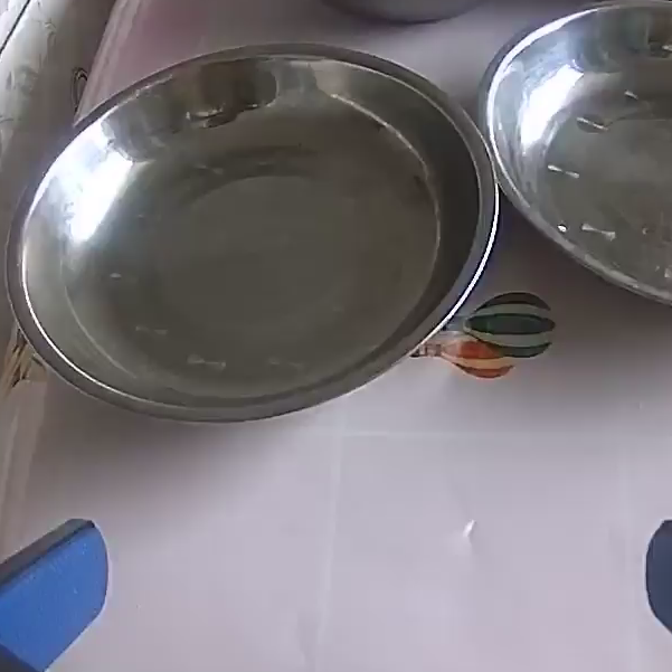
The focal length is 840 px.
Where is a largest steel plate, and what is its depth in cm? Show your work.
Position in the image: (251, 232)
Endpoints: (17, 321), (482, 144)
Size in the image = sqrt((482 - 17)**2 + (321 - 144)**2) = 498 px
Physical size ~ 20.0 cm
Distance = focal length * physical size / size in the image = 840 * 20.0 / 498 = 33.7 cm
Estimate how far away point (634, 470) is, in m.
0.290
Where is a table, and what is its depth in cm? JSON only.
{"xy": [426, 522], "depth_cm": 28.5}
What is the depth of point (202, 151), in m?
0.377
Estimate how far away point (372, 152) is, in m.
0.366
